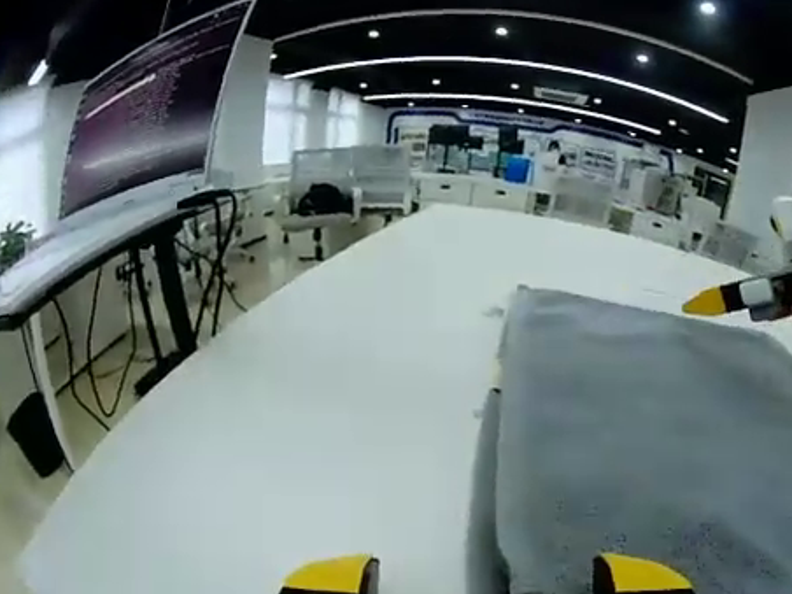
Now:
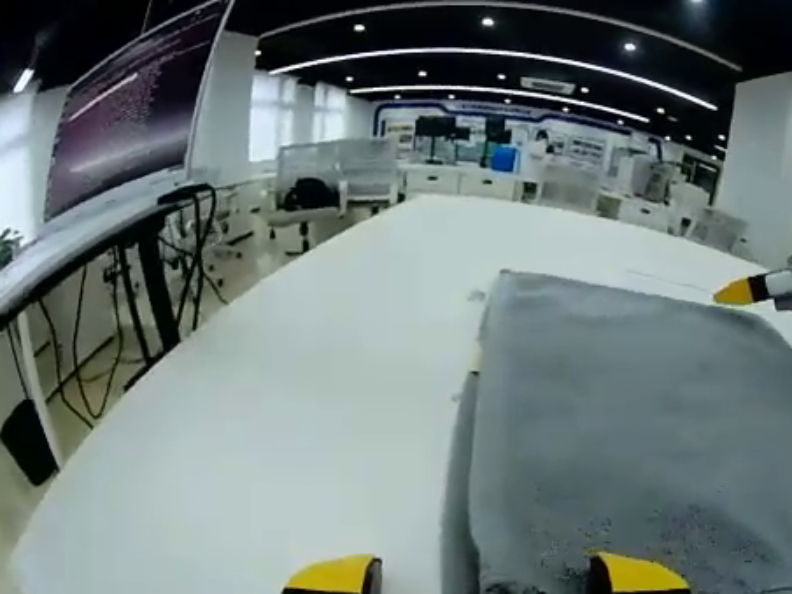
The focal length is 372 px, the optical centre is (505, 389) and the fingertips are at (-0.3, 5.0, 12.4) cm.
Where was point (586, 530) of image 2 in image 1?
[602, 545]
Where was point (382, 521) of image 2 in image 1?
[401, 530]
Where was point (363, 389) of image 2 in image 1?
[384, 403]
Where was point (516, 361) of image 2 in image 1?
[534, 378]
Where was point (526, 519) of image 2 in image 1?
[549, 535]
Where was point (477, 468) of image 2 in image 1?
[502, 485]
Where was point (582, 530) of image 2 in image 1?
[599, 546]
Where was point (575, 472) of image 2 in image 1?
[593, 489]
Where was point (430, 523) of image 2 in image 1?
[453, 535]
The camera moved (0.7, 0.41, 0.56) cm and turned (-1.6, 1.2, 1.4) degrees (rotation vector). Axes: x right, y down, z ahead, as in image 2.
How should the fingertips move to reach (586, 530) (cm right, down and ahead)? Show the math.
Match in image 1: (602, 545)
Lens distortion: too large to triangulate
Depth by eye: about 14.1 cm
Right of the camera: about 3.3 cm
Down from the camera: about 5.7 cm
From the fingertips = (right, down, depth) - fingertips = (3.3, 5.7, 14.1) - (-0.3, 5.0, 12.4) = (3.6, 0.7, 1.7) cm
Between the fingers? no
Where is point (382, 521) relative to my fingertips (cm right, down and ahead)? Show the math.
Match in image 1: (401, 530)
Lens distortion: too large to triangulate
Depth by eye: about 13.9 cm
Right of the camera: about -5.0 cm
Down from the camera: about 5.3 cm
From the fingertips = (right, down, depth) - fingertips = (-5.0, 5.3, 13.9) - (-0.3, 5.0, 12.4) = (-4.7, 0.3, 1.5) cm
Between the fingers? maybe
